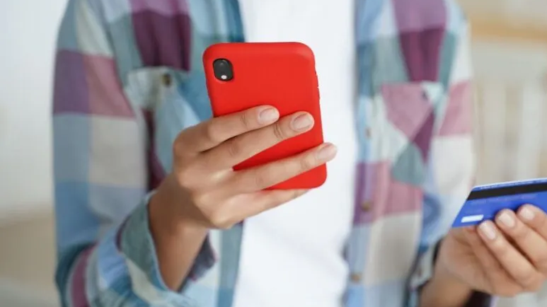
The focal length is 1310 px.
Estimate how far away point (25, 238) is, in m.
1.829
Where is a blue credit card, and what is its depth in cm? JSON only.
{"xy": [510, 199], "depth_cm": 103.9}
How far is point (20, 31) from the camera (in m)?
1.938
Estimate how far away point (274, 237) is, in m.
1.169
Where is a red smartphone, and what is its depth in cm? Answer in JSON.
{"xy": [271, 88], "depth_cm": 94.7}
